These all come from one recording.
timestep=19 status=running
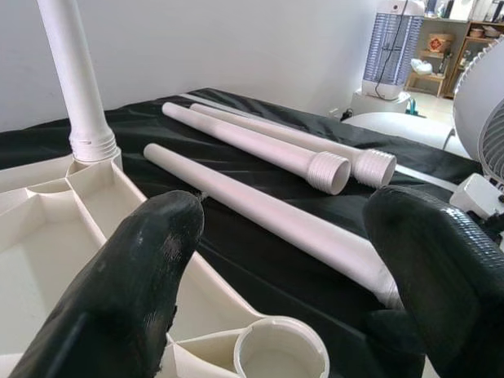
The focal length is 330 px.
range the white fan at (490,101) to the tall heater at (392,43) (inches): 31
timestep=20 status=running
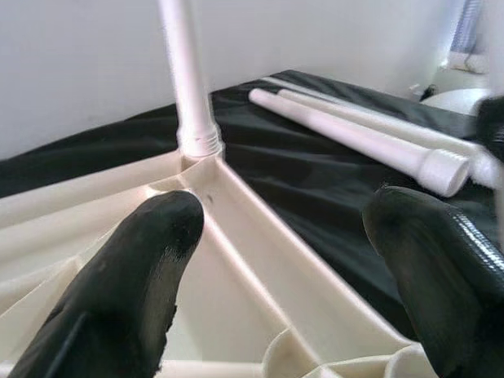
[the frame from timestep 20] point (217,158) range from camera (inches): 13
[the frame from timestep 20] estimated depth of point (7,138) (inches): 16
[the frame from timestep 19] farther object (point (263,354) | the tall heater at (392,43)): tall heater at (392,43)
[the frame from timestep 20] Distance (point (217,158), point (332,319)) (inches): 7
